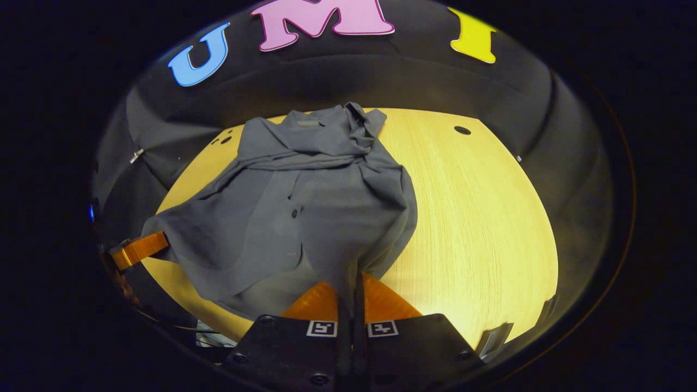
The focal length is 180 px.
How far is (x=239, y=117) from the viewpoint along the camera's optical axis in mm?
564

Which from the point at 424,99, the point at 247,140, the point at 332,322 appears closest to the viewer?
the point at 332,322

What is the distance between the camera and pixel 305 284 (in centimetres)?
20.6

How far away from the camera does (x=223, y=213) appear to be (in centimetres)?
29.8

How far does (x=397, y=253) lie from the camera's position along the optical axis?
0.22 m

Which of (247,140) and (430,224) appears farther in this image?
(247,140)

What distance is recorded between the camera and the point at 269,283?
205 millimetres

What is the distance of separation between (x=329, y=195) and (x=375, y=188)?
0.08 m

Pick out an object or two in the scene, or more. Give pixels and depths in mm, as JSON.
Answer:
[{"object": "bench", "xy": [479, 218], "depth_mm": 245}, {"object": "garment", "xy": [305, 206], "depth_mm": 286}]

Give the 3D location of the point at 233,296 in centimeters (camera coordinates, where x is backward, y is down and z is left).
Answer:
(-18.2, 16.4, 17.4)

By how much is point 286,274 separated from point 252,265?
0.06 meters

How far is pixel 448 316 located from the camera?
0.514 ft

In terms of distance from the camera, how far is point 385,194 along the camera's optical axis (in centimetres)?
27.7

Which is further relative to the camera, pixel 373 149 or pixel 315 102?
pixel 315 102

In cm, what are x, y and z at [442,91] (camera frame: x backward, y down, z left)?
(-41.1, -41.2, -31.0)

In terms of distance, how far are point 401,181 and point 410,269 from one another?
16.1 cm

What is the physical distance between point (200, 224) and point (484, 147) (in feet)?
2.50

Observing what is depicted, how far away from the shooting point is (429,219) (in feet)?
0.85
